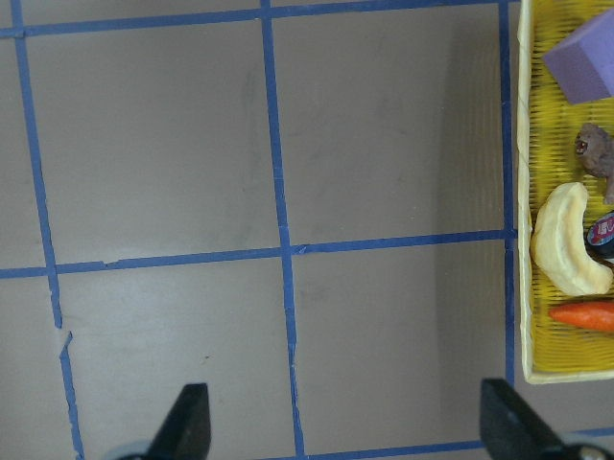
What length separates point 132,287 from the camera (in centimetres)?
47.1

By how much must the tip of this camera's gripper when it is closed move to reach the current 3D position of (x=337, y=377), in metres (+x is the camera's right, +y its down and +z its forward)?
(0.020, 0.103, 0.331)

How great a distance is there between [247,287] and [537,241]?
29.3cm

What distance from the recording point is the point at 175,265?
469 millimetres

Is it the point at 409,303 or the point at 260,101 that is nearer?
the point at 260,101

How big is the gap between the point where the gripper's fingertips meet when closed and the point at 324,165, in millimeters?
323

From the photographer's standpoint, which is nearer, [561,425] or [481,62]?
[481,62]

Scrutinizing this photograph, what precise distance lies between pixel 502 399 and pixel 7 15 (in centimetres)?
52.8

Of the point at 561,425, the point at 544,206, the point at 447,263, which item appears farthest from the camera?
the point at 561,425

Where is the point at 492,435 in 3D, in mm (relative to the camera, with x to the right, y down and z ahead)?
(57, 63, 136)

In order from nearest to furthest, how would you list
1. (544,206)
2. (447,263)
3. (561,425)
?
1. (544,206)
2. (447,263)
3. (561,425)

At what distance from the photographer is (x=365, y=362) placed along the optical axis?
0.490m

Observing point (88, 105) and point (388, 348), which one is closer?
point (88, 105)

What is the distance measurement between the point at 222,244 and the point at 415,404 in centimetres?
27.9

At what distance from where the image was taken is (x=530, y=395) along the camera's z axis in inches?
19.70

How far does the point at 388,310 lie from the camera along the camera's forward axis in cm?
48.2

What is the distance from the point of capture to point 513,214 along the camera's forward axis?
0.470 m

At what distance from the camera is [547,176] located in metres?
0.457

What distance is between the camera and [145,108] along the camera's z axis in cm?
44.5

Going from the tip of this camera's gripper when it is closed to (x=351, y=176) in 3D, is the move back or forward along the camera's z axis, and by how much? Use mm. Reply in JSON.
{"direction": "forward", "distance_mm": 300}

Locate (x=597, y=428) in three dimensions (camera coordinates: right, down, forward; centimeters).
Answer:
(33.2, 22.8, 50.8)

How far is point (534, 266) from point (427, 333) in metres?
0.131

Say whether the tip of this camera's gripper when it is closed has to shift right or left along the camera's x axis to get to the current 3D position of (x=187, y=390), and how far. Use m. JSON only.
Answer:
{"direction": "left", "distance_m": 0.050}

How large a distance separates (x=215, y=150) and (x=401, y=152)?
0.190 metres

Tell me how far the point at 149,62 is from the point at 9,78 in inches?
5.49

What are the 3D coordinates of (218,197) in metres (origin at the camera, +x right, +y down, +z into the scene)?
(-0.093, -0.034, 0.460)

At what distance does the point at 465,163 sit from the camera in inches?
18.16
